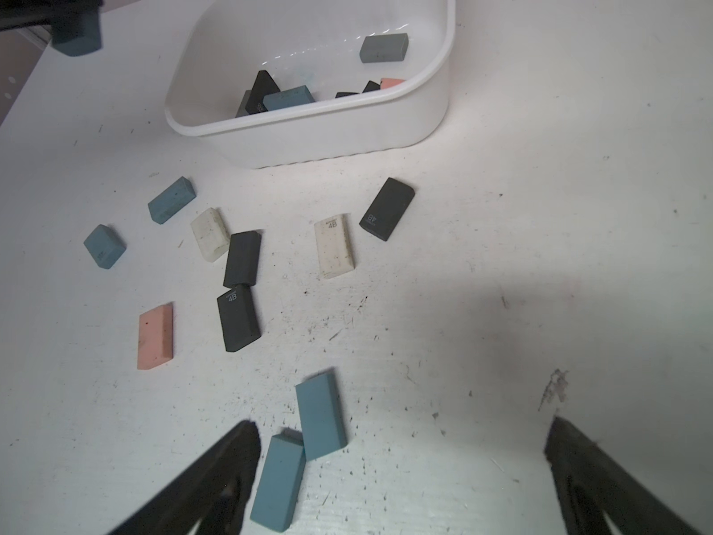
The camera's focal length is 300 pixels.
**lateral/vertical alignment correction for the black eraser @ (x=386, y=210)
(Unit: meters) Reply in plain English.**
The offset is 0.013 metres to the left and 0.018 metres up.

**how far is the black eraser @ (x=386, y=210) in front of gripper along the direction its pointing
(Unit: meters) Reply in plain English.**
Close to 0.165 metres.

**With depth held fixed, what translation aligns the gripper with the white storage box @ (x=300, y=39)? (Unit: meters) Reply in plain English.**
The move is 0.112 metres to the left and 0.146 metres up.

**How far is it, along the gripper's heading, from the fingertips to the white storage box @ (x=300, y=39)? (Unit: meters) Reply in plain English.**
The white storage box @ (x=300, y=39): 0.326 metres.

**whats the distance gripper tips -> the white eraser @ (x=333, y=238)
(Unit: meters) Reply in plain English.**
0.168 metres, roughly.

**How distant is the pink eraser @ (x=157, y=320) from the gripper fingertips? (Unit: meters) Reply in plain English.**
Estimated at 0.262 metres.

